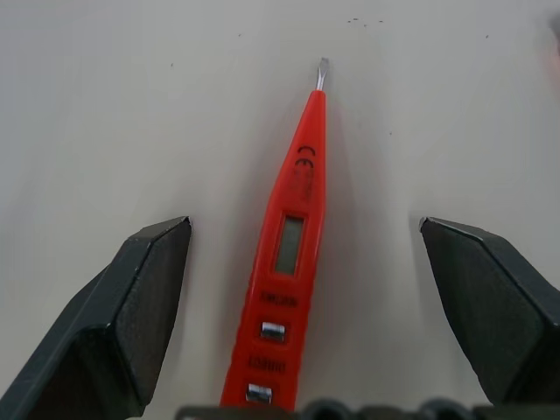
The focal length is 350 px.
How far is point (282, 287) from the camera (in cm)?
9.0
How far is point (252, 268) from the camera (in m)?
0.101
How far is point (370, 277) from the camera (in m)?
0.103
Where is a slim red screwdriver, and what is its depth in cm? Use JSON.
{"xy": [293, 262], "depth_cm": 9.3}
